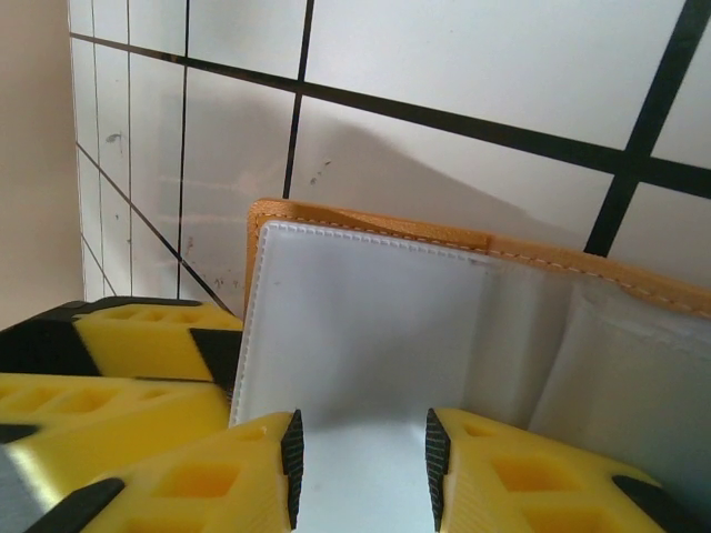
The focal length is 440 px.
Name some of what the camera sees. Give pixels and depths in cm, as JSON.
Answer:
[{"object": "whitish credit card", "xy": [362, 489], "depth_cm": 10.6}]

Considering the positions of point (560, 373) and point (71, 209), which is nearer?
point (560, 373)

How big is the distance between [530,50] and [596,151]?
0.076 ft

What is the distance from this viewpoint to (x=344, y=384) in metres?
0.102

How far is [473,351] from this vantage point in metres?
0.089

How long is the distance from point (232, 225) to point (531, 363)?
0.138 meters

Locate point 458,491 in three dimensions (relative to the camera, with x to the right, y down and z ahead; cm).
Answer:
(1.6, 3.4, 6.8)

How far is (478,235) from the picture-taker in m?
0.089

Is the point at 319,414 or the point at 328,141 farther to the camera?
the point at 328,141

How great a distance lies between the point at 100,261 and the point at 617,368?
0.453m

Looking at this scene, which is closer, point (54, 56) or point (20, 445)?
point (20, 445)

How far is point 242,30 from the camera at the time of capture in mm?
160

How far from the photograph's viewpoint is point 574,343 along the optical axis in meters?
0.077

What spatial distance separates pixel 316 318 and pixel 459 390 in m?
0.035

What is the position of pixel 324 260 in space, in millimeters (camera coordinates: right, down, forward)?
(-7, -2, 98)

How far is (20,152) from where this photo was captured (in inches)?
18.69

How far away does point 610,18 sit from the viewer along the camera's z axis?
0.228ft

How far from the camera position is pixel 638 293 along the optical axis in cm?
6.9
